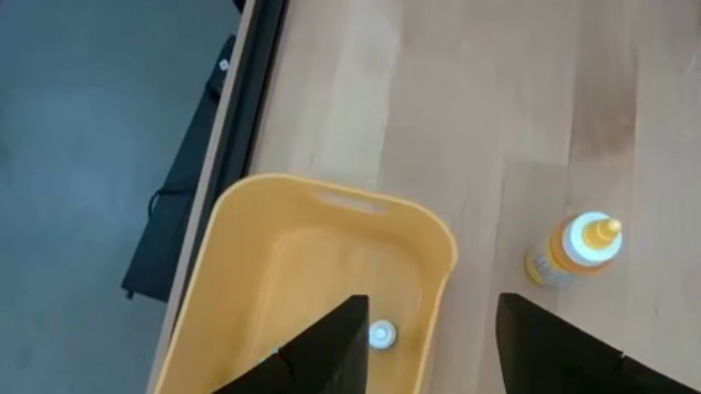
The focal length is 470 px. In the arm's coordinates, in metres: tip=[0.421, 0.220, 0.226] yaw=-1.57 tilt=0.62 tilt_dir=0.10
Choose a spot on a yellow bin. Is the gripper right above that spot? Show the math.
Yellow bin: at (311, 241)
Where the gripper would land: (432, 340)
Gap right in the picture ~ -0.086 m
Gap up in the picture ~ 0.073 m
Picture right, in the arm's axes = (cos(yaw), sin(yaw)) = (cos(-1.57), sin(-1.57)) = (0.001, -1.000)
Picture up, in the arm's axes = (-sin(yaw), cos(yaw)) = (1.000, 0.001)
Move = gap right * picture right + gap up * picture up = -0.086 * (0.001, -1.000) + 0.073 * (1.000, 0.001) = (0.073, 0.086) m
Goal = tip + move = (0.421, 0.220) + (0.073, 0.086) = (0.494, 0.306) m
Distance to move = sqrt(0.073**2 + 0.086**2) = 0.113 m
Lined up (within 0.02 m)? 0.113 >= 0.02, so no
